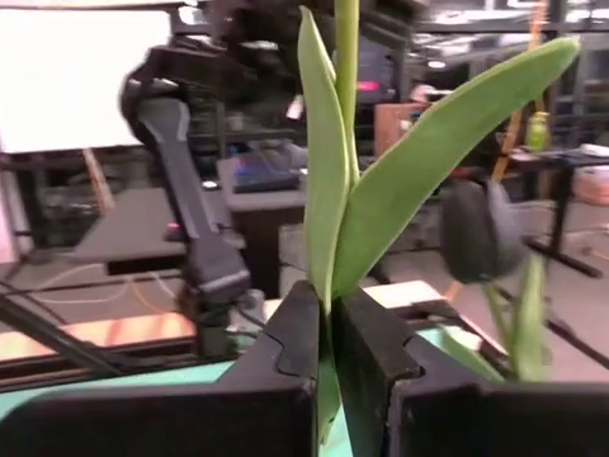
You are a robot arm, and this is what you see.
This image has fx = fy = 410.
Looking through the camera, the point at (379, 133) is about 2.3m away.
The depth of the point at (19, 235) is 3.0m.
From the camera, the point at (122, 147) is more distant than the point at (251, 268) by 2.0m.
Measured from the camera, the point at (557, 199) is 3.0m away.
The point at (368, 86) lies at roughly 0.9m from the camera.
Going straight from the dark bud seen at (478, 229) to the point at (368, 86) covers 0.8m.
When the dark bud seen at (478, 229) and the point at (48, 437) are compared by camera distance, the farther is the dark bud seen at (478, 229).
